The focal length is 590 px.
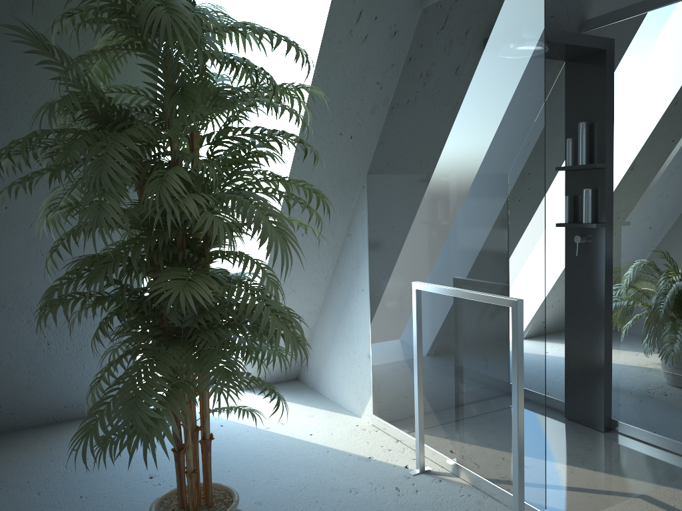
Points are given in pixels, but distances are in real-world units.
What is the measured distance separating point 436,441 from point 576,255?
1.20m

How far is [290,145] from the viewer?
288 centimetres

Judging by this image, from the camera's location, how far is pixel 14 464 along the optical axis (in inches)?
113

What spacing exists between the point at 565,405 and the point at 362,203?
62.0 inches

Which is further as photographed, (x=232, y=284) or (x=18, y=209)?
(x=18, y=209)

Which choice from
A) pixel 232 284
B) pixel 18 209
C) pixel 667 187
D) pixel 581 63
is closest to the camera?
pixel 232 284

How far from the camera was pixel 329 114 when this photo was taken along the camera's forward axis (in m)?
2.78

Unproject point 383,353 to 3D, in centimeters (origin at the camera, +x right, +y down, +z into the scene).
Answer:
(22, 51, 308)

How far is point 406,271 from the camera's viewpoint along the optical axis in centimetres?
285

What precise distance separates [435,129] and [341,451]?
1603 millimetres

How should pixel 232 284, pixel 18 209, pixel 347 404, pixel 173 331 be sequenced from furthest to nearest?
pixel 347 404 → pixel 18 209 → pixel 173 331 → pixel 232 284

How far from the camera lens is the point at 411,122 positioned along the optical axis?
8.96ft

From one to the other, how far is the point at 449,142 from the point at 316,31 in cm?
75

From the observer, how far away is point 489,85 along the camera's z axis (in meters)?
2.27

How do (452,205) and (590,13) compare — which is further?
(590,13)

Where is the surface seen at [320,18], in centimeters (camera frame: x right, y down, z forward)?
(-9, -101, 251)

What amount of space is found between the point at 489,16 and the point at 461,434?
67.5 inches

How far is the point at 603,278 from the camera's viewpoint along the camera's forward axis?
2.97m

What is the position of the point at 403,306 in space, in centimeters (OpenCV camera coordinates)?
(31, 25, 289)

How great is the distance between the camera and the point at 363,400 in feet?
10.9

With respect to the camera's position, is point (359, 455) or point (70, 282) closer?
point (70, 282)

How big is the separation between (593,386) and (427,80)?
5.88 ft

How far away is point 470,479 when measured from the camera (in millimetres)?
2519
